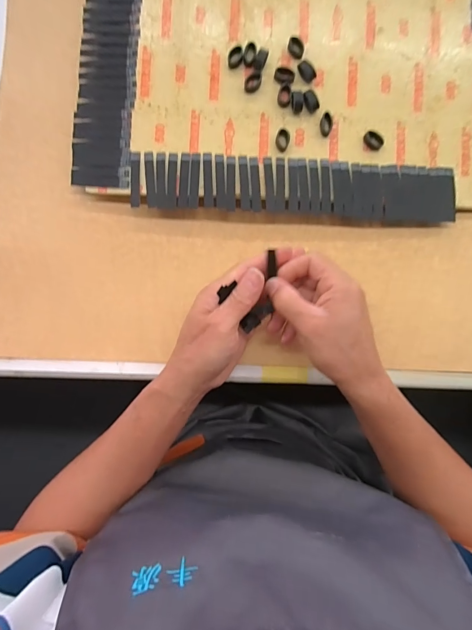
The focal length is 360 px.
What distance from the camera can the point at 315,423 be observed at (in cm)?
49.1

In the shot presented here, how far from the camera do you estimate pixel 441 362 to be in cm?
36.8

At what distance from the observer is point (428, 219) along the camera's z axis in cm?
38.2

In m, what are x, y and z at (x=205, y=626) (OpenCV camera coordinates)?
(-0.016, 0.160, 0.184)

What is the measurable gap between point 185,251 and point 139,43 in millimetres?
221

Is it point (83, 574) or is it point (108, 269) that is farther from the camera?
point (108, 269)

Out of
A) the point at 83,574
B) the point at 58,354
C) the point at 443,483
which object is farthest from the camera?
the point at 58,354

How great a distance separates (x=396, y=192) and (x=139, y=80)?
29.3cm

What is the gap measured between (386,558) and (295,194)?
31.2cm

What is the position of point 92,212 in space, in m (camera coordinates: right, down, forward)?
(-0.151, -0.107, 0.374)

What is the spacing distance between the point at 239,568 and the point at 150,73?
444mm

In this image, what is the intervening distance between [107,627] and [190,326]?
19.4cm

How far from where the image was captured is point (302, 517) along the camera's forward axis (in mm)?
257

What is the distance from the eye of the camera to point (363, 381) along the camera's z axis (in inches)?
11.02

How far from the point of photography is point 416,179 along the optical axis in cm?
37.4

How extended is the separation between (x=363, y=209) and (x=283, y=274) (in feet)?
0.429

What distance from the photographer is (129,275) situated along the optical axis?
0.379m

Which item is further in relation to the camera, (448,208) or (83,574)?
(448,208)

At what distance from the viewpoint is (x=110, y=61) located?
1.208ft

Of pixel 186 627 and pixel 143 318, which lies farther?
pixel 143 318

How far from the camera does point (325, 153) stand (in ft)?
1.219

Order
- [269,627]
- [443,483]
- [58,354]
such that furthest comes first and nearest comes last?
[58,354] > [443,483] > [269,627]

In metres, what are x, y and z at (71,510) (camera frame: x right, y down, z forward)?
(-0.148, 0.175, 0.320)
